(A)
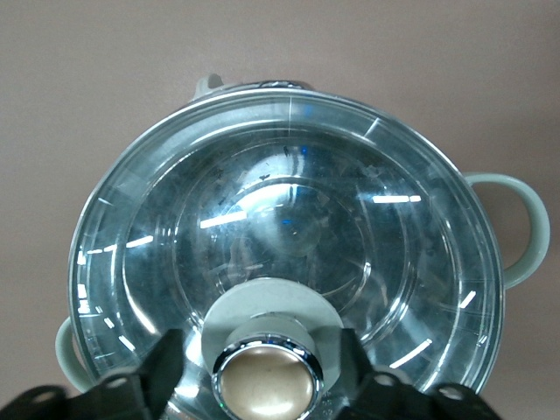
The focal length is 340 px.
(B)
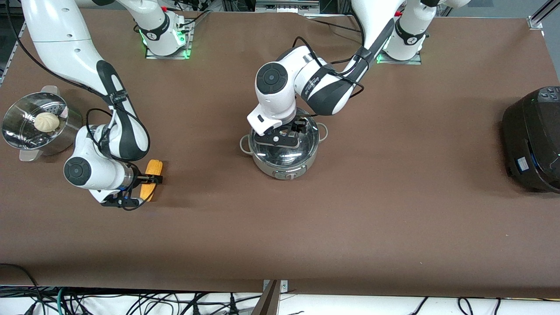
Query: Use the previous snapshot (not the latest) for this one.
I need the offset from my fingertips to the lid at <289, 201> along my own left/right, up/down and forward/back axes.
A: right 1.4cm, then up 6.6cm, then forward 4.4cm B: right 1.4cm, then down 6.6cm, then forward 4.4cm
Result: A
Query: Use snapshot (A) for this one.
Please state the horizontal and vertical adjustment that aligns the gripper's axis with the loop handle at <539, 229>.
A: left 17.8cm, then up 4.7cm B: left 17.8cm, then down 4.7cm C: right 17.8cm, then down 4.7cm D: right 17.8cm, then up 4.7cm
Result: D
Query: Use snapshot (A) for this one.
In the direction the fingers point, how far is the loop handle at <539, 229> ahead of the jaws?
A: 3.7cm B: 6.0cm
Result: B
